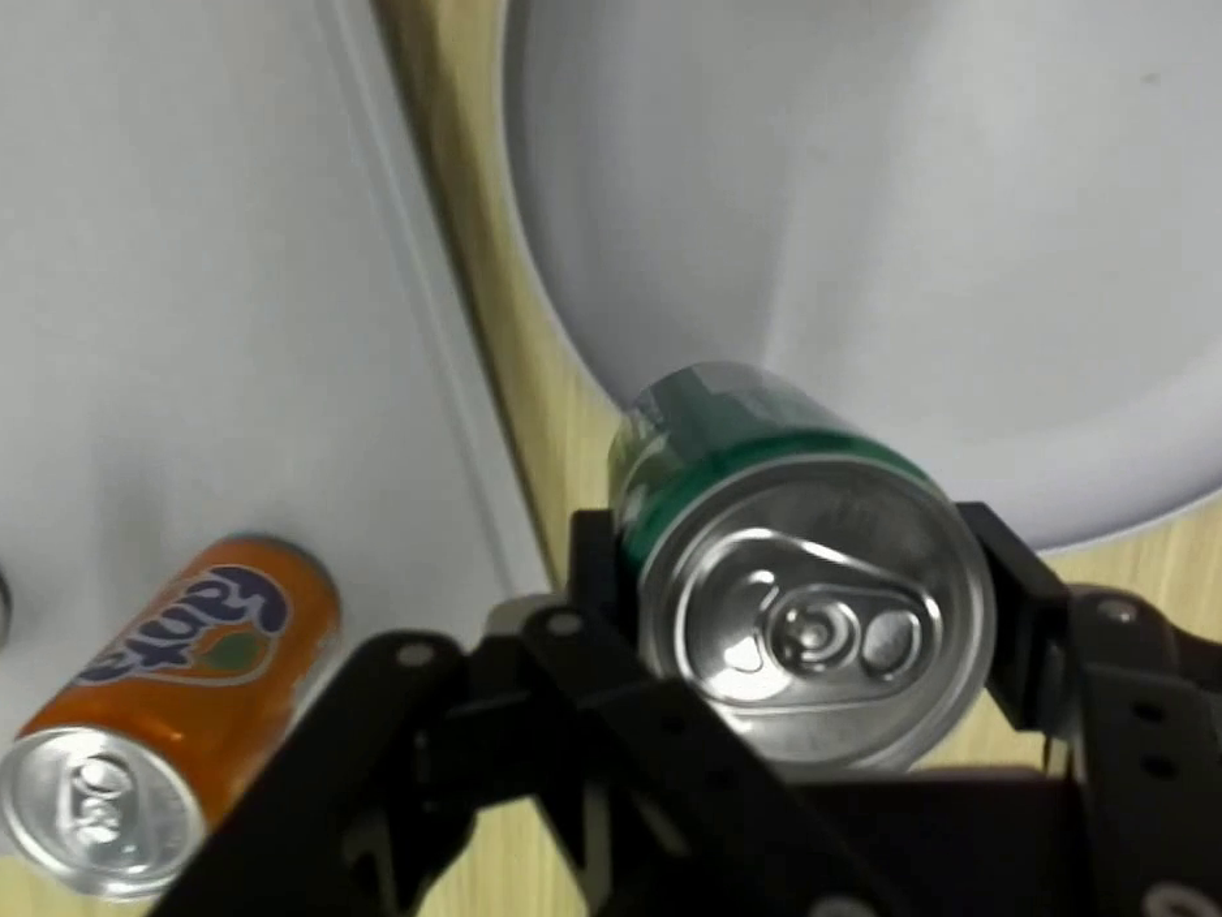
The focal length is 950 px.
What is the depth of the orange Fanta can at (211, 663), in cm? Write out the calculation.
Real size: about 11.4 cm
Opposite edges: (44, 868), (303, 551)
Size in pixels = sqrt((303 - 44)^2 + (868 - 551)^2) = 409 px
Distance = focal length * real size / size in pixels = 950 * 11.4 / 409 = 26.5 cm
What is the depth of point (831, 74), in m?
0.261
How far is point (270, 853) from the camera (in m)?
0.083
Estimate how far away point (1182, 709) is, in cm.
9.3
